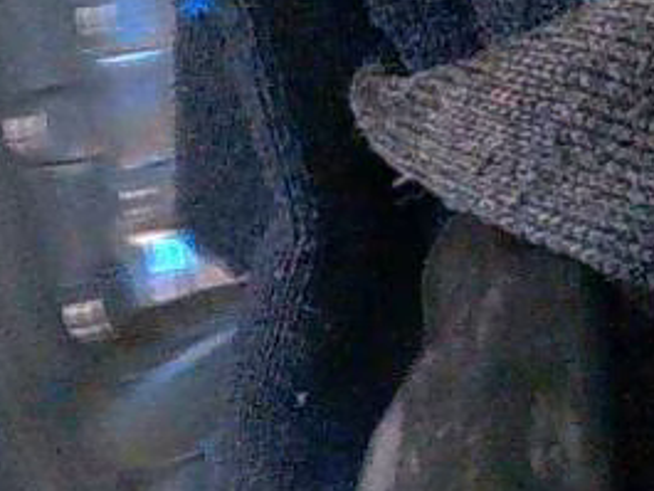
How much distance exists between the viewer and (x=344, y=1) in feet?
0.278

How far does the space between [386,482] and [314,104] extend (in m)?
0.036

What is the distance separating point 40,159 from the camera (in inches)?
10.31

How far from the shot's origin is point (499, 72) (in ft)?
0.225

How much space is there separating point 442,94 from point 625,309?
2.1 centimetres

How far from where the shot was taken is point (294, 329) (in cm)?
9.2

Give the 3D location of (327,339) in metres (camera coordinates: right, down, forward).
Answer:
(0.000, 0.009, 0.093)

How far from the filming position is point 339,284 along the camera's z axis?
90 mm

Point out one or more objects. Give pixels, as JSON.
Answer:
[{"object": "small garment", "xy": [497, 45]}]

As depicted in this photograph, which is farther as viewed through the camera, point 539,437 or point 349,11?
point 349,11

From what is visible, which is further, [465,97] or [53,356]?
[53,356]

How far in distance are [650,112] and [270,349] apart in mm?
45

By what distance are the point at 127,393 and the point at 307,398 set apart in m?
0.188

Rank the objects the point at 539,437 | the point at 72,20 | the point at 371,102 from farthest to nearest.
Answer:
the point at 72,20, the point at 371,102, the point at 539,437

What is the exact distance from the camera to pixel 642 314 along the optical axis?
68 mm

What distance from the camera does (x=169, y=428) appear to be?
0.919 feet

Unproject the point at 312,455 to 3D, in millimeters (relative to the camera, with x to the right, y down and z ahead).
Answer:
(-1, 21, 100)

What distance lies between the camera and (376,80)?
8.1 centimetres
